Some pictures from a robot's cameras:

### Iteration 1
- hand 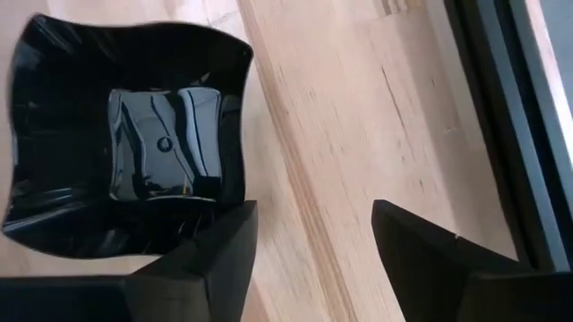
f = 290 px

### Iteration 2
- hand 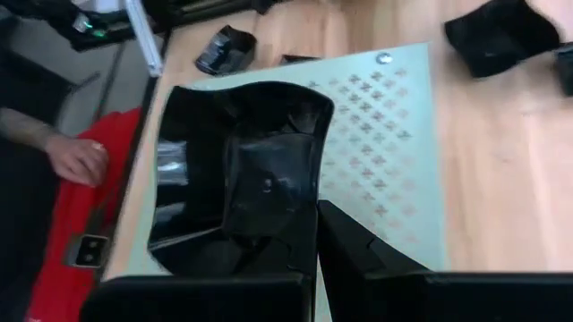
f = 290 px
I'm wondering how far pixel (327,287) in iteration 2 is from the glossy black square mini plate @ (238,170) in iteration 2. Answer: 2.7 in.
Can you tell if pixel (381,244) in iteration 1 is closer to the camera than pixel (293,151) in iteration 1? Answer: Yes.
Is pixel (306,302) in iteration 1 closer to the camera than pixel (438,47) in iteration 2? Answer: Yes.
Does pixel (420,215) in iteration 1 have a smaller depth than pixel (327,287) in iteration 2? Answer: No.
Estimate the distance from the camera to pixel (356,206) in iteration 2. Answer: 6.9 in.
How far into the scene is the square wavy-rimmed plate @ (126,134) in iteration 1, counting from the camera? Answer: 5.4 in.
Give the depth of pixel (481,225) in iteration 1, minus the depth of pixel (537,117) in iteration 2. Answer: -6.2 in.
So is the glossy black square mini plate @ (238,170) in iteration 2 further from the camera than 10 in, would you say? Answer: No.
